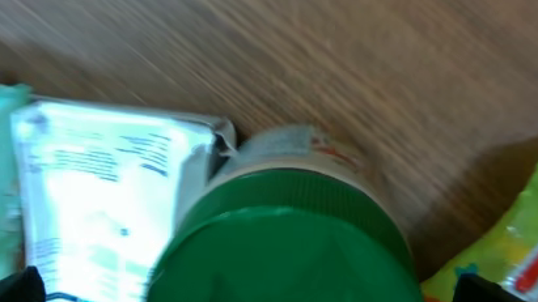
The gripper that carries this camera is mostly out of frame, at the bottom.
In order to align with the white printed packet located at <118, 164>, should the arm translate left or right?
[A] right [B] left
B
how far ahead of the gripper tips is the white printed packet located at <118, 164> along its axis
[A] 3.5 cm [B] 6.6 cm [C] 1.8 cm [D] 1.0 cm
B
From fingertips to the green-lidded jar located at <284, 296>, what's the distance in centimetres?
0.9 cm
